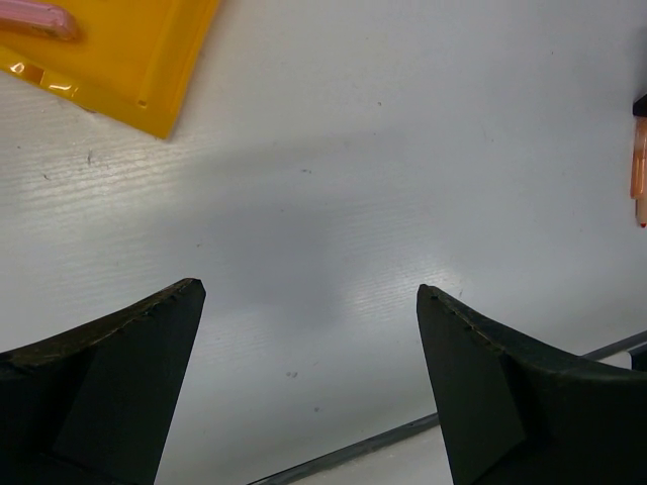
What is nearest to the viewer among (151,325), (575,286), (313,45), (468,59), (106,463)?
(106,463)

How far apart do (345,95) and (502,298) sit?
0.236 m

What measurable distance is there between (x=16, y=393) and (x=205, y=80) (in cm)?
24.3

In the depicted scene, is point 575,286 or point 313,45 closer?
point 313,45

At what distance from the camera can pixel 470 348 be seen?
9.5 centimetres

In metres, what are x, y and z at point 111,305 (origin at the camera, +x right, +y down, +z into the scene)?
(-0.144, 0.041, 0.269)

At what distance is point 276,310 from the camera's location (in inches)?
12.03

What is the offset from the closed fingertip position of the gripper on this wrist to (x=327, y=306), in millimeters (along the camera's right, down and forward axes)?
(9, 32, 168)

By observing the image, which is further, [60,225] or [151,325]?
[60,225]

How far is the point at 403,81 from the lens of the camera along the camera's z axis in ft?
1.004

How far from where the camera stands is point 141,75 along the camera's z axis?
248 millimetres

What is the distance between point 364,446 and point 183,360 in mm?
273

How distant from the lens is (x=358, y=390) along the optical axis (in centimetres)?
34.1

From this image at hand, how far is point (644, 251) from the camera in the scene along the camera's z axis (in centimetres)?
42.2

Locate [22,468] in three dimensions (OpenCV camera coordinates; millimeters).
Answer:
(-51, 38, 67)

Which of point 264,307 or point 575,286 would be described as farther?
point 575,286

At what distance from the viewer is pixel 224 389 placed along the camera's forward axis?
0.996 feet

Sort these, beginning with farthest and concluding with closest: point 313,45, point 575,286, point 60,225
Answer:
point 575,286, point 313,45, point 60,225

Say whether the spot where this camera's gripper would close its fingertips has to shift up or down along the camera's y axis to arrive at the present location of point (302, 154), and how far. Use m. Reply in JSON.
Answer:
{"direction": "up", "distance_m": 0.084}

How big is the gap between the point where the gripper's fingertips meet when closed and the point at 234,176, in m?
0.156

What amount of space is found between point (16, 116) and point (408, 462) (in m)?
0.407

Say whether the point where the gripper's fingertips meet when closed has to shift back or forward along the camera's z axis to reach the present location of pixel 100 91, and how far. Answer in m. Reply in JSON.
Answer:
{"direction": "forward", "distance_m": 0.040}

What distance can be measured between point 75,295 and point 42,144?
0.097 meters

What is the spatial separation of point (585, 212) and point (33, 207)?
0.461 m

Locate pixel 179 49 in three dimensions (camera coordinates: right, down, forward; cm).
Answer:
(-8.1, -11.1, 22.2)

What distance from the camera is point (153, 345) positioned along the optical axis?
110 millimetres

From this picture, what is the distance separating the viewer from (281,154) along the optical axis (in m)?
0.287
